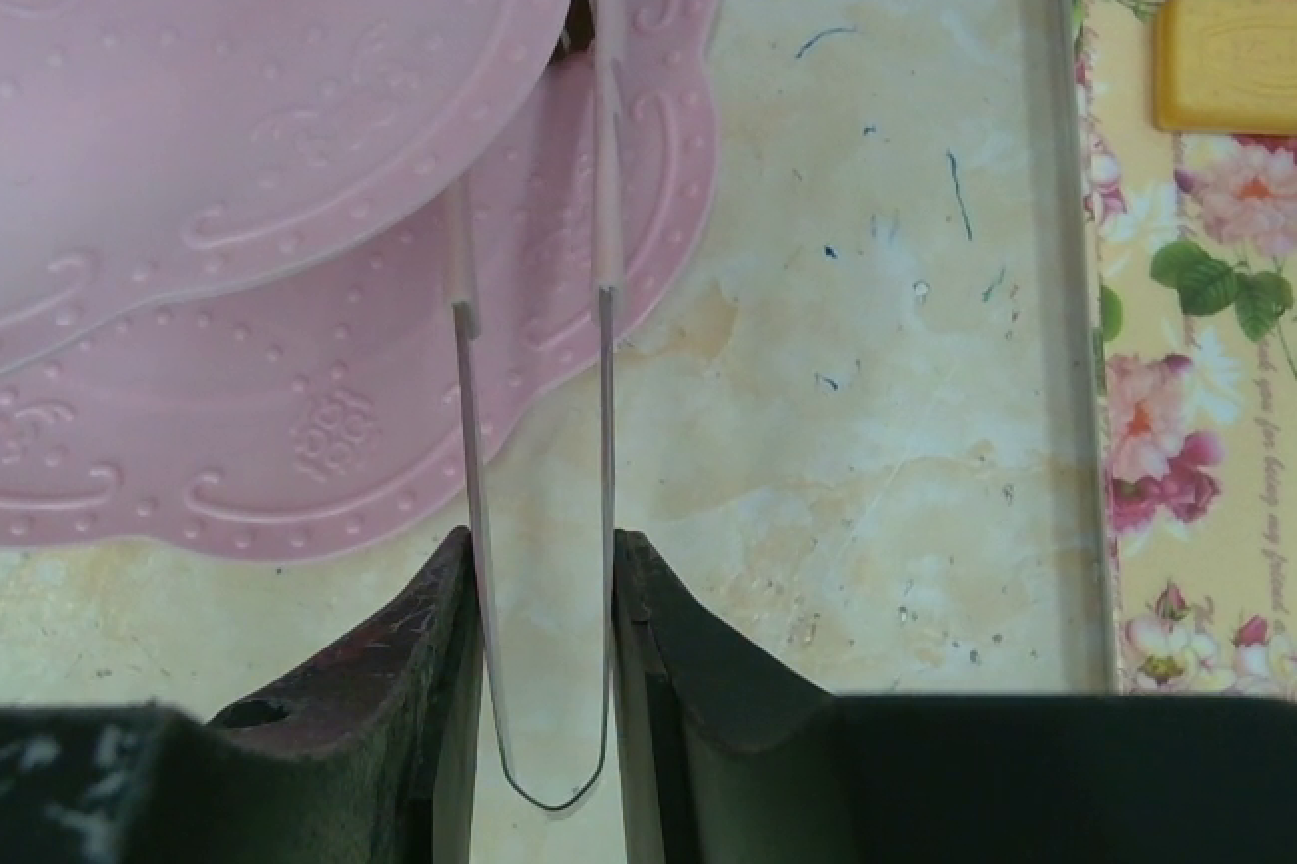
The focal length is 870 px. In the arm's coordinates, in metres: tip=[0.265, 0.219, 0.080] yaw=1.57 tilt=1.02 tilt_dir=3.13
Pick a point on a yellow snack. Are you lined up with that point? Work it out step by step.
Yellow snack: at (1268, 62)
Where the gripper would land if it went straight down: (553, 549)
Error right in the picture ≈ 0.183 m
Error up in the picture ≈ 0.125 m
Picture right, in the arm's axes = (cos(yaw), sin(yaw)) = (cos(1.57), sin(1.57)) = (0.001, 1.000)
Picture up, in the arm's axes = (-sin(yaw), cos(yaw)) = (-1.000, 0.001)
Move = error right × picture right + error up × picture up = 0.183 × (0.001, 1.000) + 0.125 × (-1.000, 0.001) = (-0.125, 0.183) m
New position = tip + move = (0.265, 0.219) + (-0.125, 0.183) = (0.140, 0.402) m
Distance to move = √((-0.125)² + 0.183²) = 0.222 m
Lined up (within 0.02 m)? 0.222 ≥ 0.02, so no
